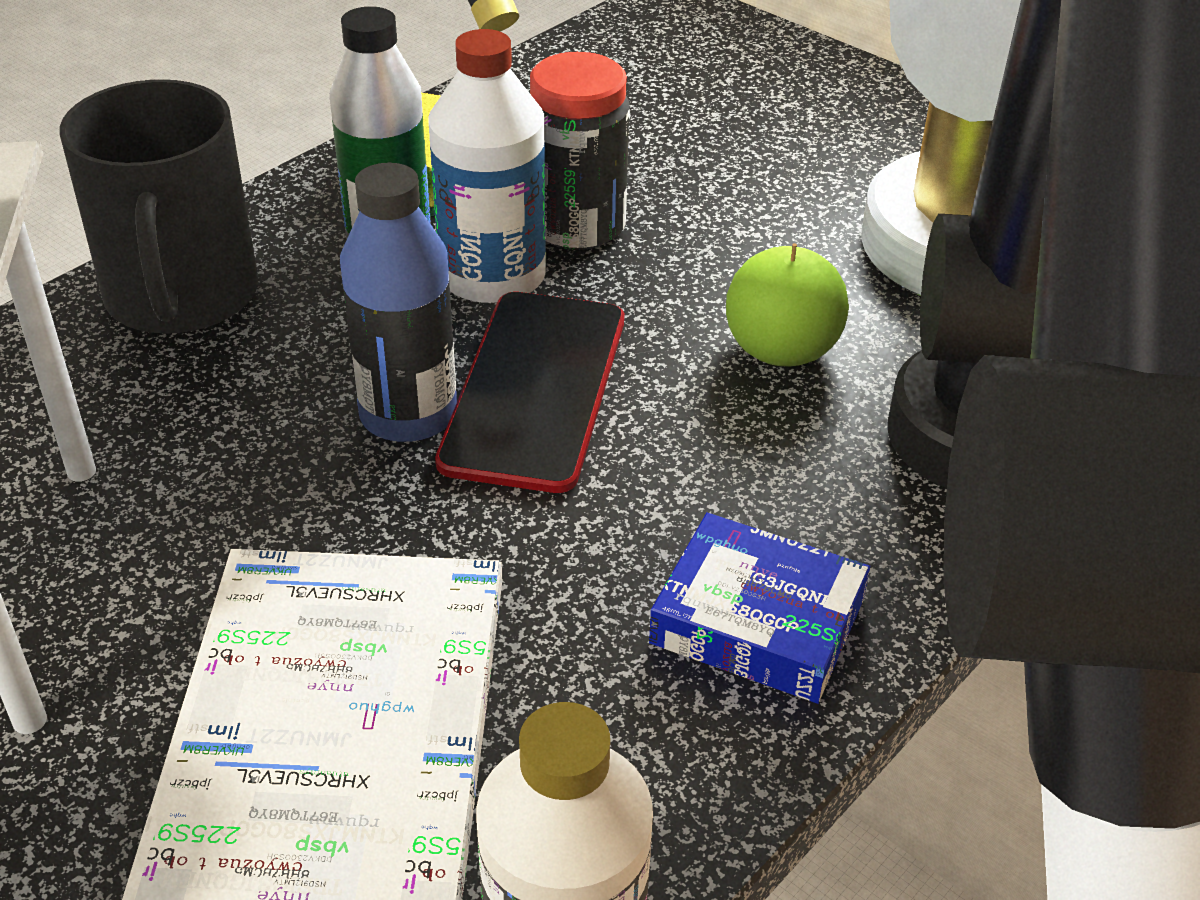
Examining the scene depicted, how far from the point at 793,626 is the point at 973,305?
17.4cm

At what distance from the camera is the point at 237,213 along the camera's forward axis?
0.849 metres

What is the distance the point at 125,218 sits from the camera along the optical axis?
2.658 feet

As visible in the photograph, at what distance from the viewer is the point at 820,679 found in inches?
26.12

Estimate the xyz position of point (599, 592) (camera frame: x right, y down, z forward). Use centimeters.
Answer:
(0.0, 6.8, 72.2)

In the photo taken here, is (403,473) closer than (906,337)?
Yes

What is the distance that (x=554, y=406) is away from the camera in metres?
0.809

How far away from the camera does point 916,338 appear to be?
2.855 feet

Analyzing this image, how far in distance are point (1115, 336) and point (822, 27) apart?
0.836 m

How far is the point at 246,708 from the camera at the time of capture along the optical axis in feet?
2.135

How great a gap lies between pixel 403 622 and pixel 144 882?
0.160m

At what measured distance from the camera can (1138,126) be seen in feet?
1.294

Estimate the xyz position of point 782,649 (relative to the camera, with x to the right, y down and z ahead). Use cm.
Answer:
(8.1, 8.8, 66.6)

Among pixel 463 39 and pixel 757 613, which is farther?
pixel 463 39

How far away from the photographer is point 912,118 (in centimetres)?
105.1

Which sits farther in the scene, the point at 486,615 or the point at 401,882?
the point at 486,615

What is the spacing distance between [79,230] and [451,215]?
177.6cm

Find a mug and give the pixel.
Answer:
[162, 203]
